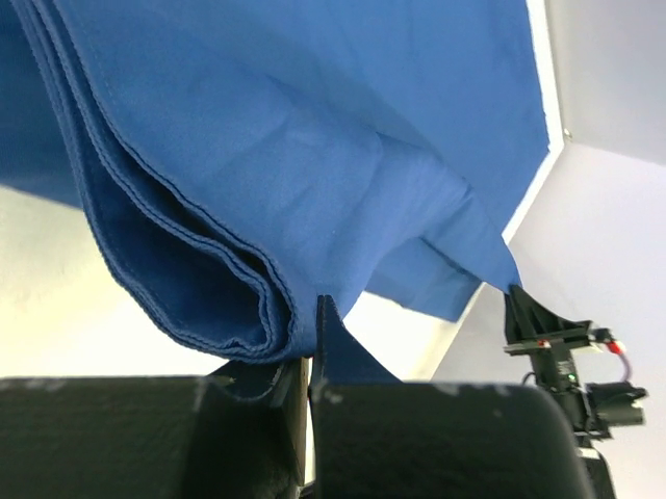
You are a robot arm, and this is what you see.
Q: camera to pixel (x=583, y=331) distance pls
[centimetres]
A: Around 59.8 cm.
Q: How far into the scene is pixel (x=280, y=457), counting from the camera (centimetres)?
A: Around 6.1 cm.
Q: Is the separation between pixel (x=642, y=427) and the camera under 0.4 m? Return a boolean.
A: False
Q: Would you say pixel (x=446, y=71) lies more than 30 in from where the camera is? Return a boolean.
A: False
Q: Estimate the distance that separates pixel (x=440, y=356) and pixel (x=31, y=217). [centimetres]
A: Around 73.8 cm.
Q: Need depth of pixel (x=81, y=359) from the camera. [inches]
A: Around 9.3 in.
